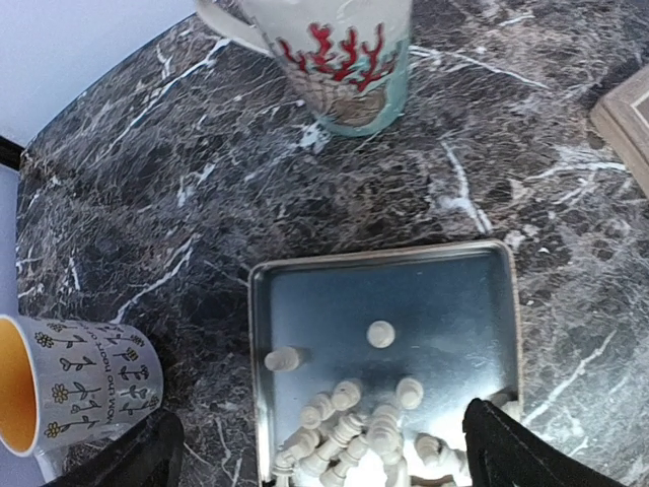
Prompt: So how far away from us is the spot at pixel (566, 100) in this picture? [cm] Use a full sentence.
Response: Along the camera's viewing axis, the spot at pixel (566, 100) is 20.7 centimetres out.

Prompt: Which is nearer to the camera, would you say: the spot at pixel (72, 129) or the spot at pixel (443, 17)? Use a full sentence.
Response: The spot at pixel (72, 129) and the spot at pixel (443, 17) differ in depth, and the closer of them is the spot at pixel (443, 17).

Prompt: Which is more close to camera, the spot at pixel (456, 100) or the spot at pixel (134, 135)? Use a full sentence.
Response: In this photo, of the spot at pixel (456, 100) and the spot at pixel (134, 135), the one closer to the camera is the spot at pixel (456, 100).

Prompt: In the actual world, the spot at pixel (241, 165) is how far from the spot at pixel (456, 100)? [cm] Use a full sentence.
Response: The 3D distance between the spot at pixel (241, 165) and the spot at pixel (456, 100) comes to 17.2 centimetres.

